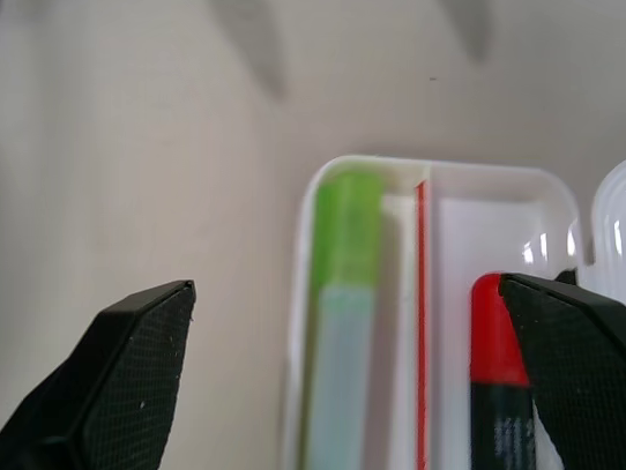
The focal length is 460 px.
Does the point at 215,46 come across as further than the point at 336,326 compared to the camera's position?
Yes

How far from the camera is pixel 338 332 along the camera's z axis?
0.15 meters

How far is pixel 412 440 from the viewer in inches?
5.72

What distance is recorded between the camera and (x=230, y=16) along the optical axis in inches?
7.46

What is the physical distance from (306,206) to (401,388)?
2.78 inches

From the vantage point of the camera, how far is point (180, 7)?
0.626ft

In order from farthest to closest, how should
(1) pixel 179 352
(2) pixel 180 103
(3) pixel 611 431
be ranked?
1. (2) pixel 180 103
2. (1) pixel 179 352
3. (3) pixel 611 431

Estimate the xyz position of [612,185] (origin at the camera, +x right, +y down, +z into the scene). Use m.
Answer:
(0.104, -0.017, 0.158)

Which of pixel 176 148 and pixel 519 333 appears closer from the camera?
pixel 519 333

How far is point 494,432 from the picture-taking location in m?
0.13

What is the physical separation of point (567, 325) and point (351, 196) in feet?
0.28

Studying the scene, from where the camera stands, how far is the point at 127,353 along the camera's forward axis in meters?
0.07

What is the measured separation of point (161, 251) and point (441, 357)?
104 millimetres

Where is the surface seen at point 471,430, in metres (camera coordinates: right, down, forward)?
(0.050, 0.061, 0.140)

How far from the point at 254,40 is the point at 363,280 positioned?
0.356 ft

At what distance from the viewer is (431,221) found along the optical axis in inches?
6.52

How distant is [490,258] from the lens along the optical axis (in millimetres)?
162

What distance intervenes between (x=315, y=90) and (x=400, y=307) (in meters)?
0.09

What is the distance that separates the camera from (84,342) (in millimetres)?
67

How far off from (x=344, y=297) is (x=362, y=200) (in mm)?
33

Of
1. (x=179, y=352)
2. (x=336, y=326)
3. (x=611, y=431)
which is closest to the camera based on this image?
(x=611, y=431)

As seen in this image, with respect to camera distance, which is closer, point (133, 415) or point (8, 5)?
point (133, 415)

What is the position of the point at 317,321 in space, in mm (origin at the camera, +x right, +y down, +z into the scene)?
(1, 28, 147)
